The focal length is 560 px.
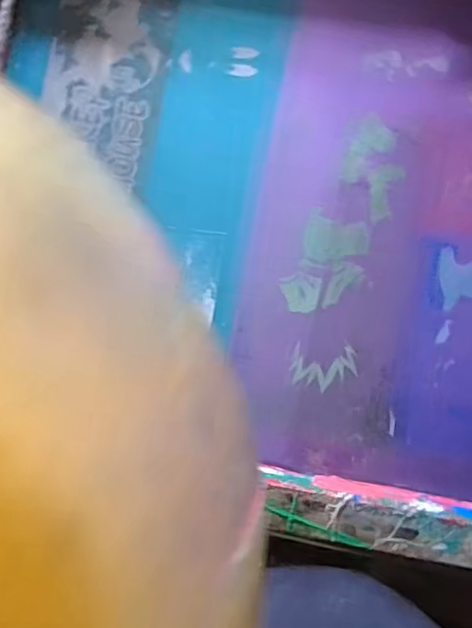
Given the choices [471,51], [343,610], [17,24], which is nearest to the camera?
[343,610]

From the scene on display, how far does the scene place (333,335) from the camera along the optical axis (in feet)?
1.396

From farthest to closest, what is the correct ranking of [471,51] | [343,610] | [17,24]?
[17,24] → [471,51] → [343,610]

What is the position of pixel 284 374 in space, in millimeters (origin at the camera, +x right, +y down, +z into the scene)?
(38, 46, 428)

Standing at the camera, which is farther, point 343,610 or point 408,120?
point 408,120

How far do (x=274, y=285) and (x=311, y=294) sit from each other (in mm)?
29

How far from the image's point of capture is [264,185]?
440 millimetres

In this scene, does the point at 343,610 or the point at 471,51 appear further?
the point at 471,51

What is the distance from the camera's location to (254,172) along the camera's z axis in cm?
44.1

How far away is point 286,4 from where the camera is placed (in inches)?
17.05

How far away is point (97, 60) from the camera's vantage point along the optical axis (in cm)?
45.8

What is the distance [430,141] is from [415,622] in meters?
0.338

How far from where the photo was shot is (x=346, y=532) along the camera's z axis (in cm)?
38.1

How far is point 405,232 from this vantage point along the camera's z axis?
1.383 feet

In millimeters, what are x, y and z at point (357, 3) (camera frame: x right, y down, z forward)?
(93, -237, 417)

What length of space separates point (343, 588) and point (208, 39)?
0.417 m

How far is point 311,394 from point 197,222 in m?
0.160

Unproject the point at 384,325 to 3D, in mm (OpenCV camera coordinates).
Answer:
(113, 9, 421)

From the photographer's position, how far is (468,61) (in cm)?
41.5

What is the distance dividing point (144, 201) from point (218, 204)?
57 millimetres

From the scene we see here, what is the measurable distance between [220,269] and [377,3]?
0.235m

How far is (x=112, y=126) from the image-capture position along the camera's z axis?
454 mm
